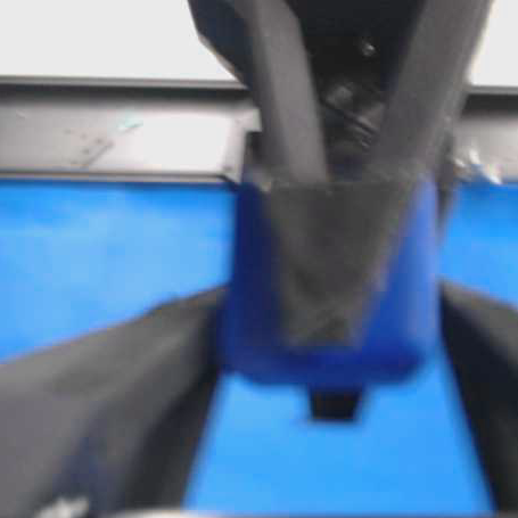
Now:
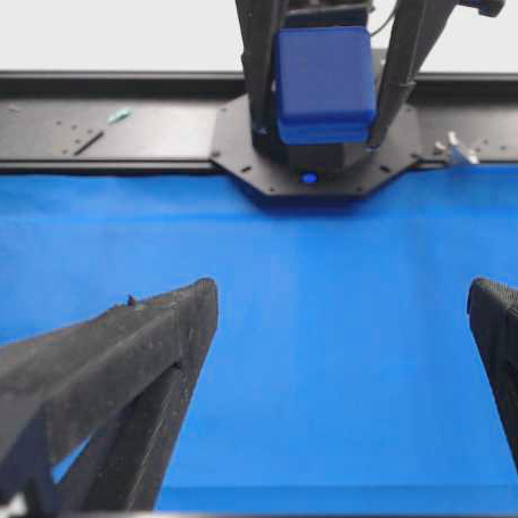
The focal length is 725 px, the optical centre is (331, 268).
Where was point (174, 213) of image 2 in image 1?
[182, 228]
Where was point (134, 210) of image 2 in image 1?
[141, 224]
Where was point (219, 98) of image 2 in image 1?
[232, 108]
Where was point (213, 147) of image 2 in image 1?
[225, 161]
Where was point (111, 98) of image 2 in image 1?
[120, 106]
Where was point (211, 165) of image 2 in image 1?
[222, 180]
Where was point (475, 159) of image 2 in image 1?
[497, 180]
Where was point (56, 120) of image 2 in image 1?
[65, 128]
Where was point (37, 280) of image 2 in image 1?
[38, 297]
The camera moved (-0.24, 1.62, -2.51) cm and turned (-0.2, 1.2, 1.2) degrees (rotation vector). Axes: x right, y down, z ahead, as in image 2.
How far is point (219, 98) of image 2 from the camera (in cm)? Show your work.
In image 1: (232, 108)
Lens distortion: small
With the camera's turn undone = (232, 108) rotated by (0.2, -1.2, -1.2) degrees = (213, 107)
Shift in y = 107 - 98 = 9 px, too small to triangulate
Depth ≈ 79.9 cm
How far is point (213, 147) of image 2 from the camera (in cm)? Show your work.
In image 1: (225, 161)
Lens distortion: small
With the camera's turn undone = (225, 161) rotated by (0.2, -1.2, -1.2) degrees = (207, 160)
Shift in y = 160 - 147 = 13 px
Pixels from centre = 160 - 268 = -108 px
Depth = (focal length · move down - pixels from centre · move ahead) / shift = (725 · 1.62 - (-108) · (-2.51)) / 13 = (1174.5 - 271.08) / 13 = 903.42 / 13 = 69.5 cm
